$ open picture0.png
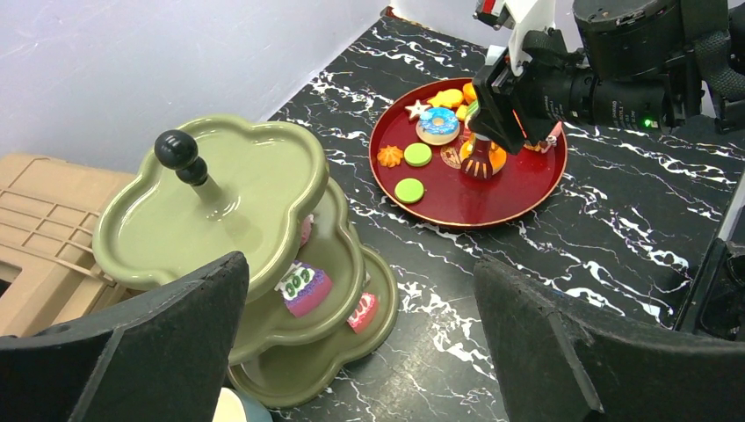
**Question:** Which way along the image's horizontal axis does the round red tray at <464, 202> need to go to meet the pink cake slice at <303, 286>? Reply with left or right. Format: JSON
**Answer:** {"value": "left"}

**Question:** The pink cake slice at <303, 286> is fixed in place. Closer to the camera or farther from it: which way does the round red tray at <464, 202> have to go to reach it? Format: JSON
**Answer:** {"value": "closer"}

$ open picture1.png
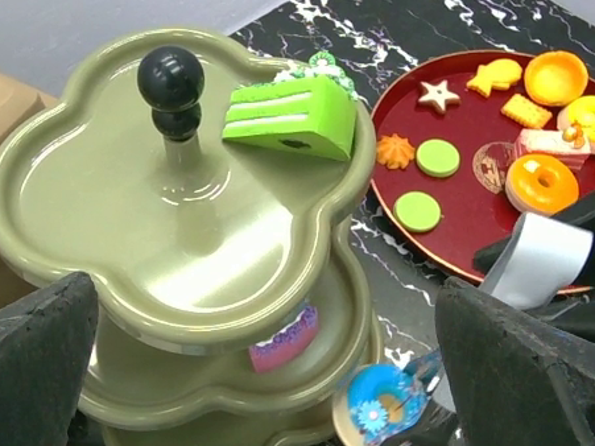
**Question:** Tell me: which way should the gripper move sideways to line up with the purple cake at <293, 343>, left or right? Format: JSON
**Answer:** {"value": "right"}

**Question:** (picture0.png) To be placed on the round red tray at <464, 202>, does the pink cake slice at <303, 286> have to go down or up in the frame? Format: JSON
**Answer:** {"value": "up"}

